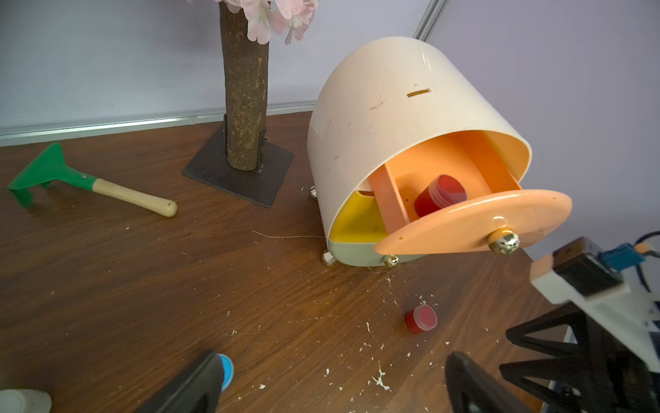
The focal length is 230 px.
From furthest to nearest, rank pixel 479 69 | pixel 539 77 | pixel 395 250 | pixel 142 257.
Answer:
pixel 479 69
pixel 539 77
pixel 142 257
pixel 395 250

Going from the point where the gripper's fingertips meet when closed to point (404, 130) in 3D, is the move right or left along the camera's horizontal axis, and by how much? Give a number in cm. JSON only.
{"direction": "right", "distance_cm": 6.4}

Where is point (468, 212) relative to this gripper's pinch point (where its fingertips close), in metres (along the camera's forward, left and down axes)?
(0.075, -0.101, -0.058)

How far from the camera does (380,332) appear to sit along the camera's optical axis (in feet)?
1.128

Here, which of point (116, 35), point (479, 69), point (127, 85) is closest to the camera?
point (116, 35)

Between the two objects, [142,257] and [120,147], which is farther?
[120,147]

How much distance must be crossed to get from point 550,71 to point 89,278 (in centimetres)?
85.2

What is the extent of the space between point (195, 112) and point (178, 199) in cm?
20.1

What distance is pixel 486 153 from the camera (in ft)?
0.965

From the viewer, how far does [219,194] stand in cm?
37.1

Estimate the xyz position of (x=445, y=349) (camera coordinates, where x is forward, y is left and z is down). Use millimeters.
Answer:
(366, -182, 186)

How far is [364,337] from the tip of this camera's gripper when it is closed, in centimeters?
26.3

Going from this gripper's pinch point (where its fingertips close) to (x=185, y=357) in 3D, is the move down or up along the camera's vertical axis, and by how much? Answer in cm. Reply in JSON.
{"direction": "down", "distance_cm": 8.7}

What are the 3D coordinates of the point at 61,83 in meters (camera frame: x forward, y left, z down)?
(0.324, 0.376, -0.183)

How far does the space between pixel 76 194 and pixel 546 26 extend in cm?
86.6

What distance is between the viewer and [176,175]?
1.194 feet

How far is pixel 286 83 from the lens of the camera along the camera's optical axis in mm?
540

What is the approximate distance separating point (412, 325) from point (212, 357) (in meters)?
0.328

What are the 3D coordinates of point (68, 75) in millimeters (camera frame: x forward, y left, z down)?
(323, 365, -193)

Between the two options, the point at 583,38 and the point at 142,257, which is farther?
the point at 583,38

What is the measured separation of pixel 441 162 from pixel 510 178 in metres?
0.078

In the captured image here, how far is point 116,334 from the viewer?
9.64 inches

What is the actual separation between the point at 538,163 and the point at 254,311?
0.682m

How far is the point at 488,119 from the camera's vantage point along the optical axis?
20.7cm

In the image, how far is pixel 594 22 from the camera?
43.0 centimetres

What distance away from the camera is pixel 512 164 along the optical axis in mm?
273

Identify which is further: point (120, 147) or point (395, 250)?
point (120, 147)
